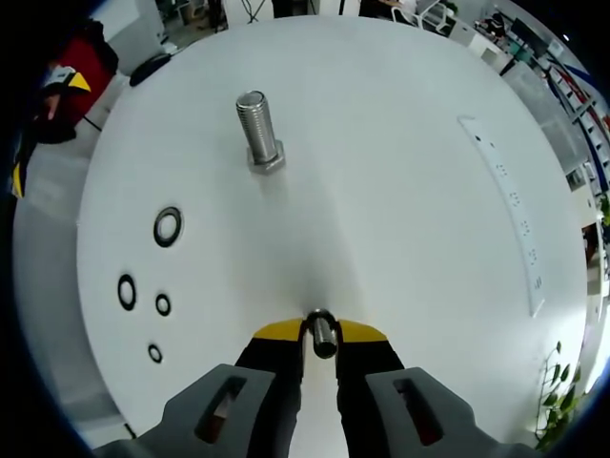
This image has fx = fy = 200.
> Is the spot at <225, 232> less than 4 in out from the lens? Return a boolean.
False
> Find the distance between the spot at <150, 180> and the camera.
15.2 cm
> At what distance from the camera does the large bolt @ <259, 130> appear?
11.2 cm
